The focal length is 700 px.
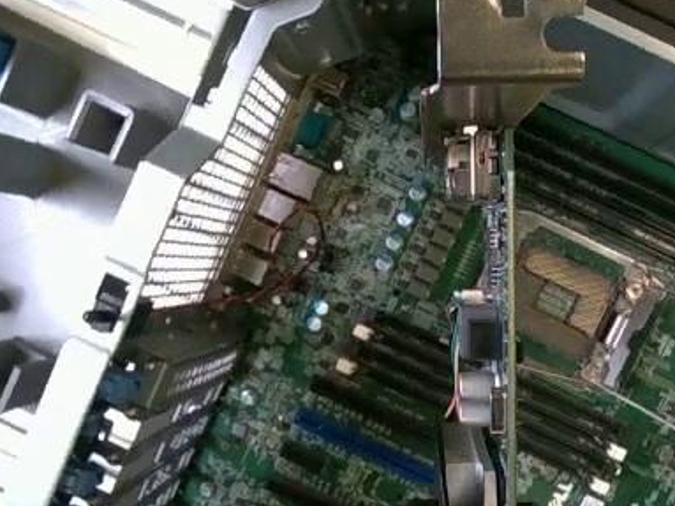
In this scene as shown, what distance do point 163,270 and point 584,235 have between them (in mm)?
214

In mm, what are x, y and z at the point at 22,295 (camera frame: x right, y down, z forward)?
(-184, 26, 429)

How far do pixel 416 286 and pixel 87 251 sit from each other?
0.196 m

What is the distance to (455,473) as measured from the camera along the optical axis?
132mm

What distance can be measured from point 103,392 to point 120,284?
5.1 centimetres

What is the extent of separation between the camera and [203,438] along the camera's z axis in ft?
1.291

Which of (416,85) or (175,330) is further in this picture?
(416,85)

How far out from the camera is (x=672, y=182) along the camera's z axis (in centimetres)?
34.9

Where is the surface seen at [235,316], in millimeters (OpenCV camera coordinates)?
(-54, 35, 380)

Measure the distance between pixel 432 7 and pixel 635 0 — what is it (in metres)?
0.105

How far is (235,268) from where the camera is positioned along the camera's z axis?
372mm

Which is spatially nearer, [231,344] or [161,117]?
[231,344]

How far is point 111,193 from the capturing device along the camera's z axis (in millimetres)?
422

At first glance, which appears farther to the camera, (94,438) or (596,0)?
(94,438)

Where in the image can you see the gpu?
(485, 422)

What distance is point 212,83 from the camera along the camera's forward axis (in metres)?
0.257

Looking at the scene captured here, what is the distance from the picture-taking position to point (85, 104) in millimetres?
382

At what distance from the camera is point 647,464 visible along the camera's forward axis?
0.347m

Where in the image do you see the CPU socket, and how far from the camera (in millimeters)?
(578,288), 356 millimeters
